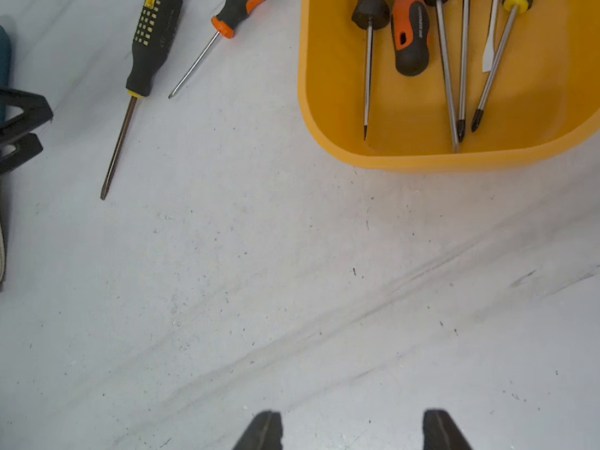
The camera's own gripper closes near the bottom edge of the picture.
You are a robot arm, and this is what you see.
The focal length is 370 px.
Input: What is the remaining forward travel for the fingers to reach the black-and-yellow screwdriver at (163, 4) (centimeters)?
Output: 30.2 centimeters.
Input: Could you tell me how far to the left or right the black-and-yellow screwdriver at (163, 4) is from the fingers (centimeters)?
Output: Left: 16.7 centimeters.
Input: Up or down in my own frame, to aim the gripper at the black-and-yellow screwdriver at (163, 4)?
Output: Up.
